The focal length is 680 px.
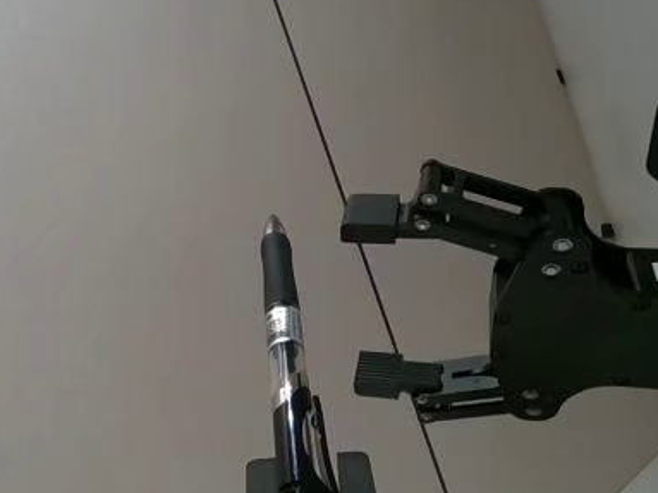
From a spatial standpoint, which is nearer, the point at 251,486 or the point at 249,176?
the point at 251,486

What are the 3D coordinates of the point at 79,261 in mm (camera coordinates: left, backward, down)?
(150, -398, 9)

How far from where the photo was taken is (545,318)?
9.02 inches

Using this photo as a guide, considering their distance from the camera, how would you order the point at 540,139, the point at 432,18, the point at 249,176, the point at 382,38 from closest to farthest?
the point at 249,176, the point at 382,38, the point at 432,18, the point at 540,139

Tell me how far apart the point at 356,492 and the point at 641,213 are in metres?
0.73

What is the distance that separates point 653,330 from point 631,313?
1.2 centimetres

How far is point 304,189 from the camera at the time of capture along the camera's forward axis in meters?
0.53

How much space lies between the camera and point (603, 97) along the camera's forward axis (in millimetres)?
801

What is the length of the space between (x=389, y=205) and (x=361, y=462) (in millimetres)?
92

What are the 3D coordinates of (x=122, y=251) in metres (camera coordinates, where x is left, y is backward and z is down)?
(0.129, -0.418, 0.003)

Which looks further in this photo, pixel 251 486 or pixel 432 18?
pixel 432 18

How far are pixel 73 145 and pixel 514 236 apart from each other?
0.984 ft

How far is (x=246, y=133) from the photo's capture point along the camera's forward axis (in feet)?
1.66

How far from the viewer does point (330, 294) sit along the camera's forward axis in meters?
0.52

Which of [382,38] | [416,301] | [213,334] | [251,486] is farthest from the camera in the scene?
[382,38]

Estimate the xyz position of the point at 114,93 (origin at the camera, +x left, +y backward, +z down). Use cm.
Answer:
(14.3, -44.1, -10.1)

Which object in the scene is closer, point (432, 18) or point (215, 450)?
point (215, 450)

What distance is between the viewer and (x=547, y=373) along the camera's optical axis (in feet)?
0.81

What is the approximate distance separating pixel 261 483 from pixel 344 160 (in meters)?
0.42

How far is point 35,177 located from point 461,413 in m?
0.28

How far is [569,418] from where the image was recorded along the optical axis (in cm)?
68.2

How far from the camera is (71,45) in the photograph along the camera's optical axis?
0.43m

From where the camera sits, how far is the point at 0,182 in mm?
377
